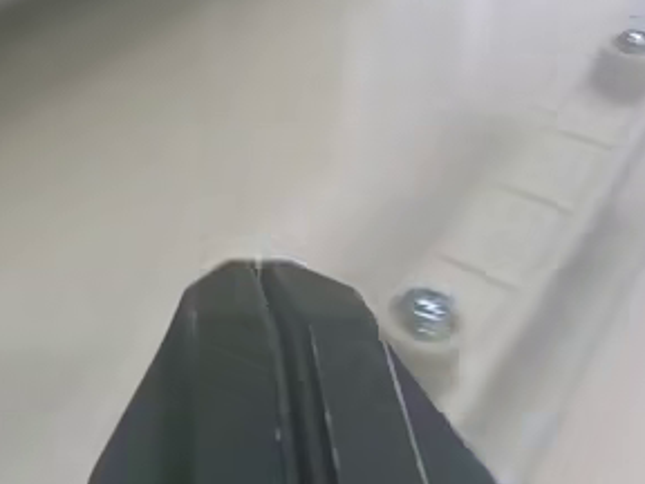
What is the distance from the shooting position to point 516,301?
0.522 ft

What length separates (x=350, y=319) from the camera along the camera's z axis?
79mm

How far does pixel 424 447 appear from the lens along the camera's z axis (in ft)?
0.224

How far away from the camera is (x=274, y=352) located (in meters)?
0.073

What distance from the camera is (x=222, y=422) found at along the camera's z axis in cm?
6.5

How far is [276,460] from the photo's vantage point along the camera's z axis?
63 mm

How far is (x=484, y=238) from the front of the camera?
0.169 meters
